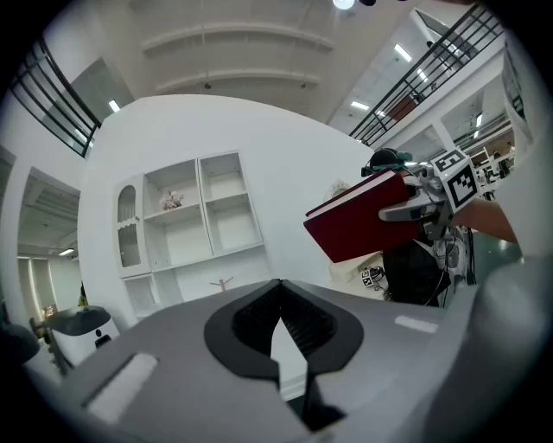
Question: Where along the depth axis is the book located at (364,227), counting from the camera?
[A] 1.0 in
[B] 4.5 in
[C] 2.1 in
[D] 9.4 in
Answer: [D] 9.4 in

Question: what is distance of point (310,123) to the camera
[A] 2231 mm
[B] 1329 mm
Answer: [B] 1329 mm

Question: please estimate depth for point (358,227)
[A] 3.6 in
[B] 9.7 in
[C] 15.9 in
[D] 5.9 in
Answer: [B] 9.7 in

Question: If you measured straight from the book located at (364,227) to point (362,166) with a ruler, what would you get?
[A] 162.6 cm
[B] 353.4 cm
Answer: [A] 162.6 cm

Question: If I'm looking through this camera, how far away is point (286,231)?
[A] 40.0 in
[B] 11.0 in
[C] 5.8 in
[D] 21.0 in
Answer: [A] 40.0 in

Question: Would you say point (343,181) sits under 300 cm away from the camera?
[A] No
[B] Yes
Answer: [B] Yes

